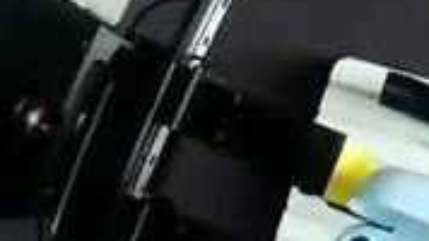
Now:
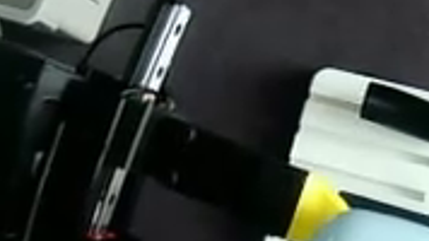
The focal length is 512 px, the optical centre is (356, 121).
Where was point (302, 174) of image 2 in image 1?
[340, 137]
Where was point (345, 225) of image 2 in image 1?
[382, 184]
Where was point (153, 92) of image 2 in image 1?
[199, 59]
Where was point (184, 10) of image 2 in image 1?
out of view
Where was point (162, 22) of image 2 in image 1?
out of view
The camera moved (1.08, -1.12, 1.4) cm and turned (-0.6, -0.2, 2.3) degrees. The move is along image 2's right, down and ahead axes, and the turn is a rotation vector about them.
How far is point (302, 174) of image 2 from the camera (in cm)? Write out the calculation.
In image 1: (340, 137)
Lens distortion: small
Without the rotation = (340, 137) rotated by (0.6, 0.2, -2.3) degrees = (342, 132)
Shift in y = 132 - 174 = -42 px
Pixels from centre = 132 - 121 = 11 px
Depth = (focal length · move down - pixels from centre · move ahead) / shift = (512 · (-1.12) - 11 · 1.4) / (-42) = (-573.44 - 15.4) / (-42) = -588.84 / (-42) = 14.0 cm
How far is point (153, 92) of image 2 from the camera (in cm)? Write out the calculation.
In image 1: (199, 59)
Lens distortion: too large to triangulate
Depth by eye ≈ 14.7 cm
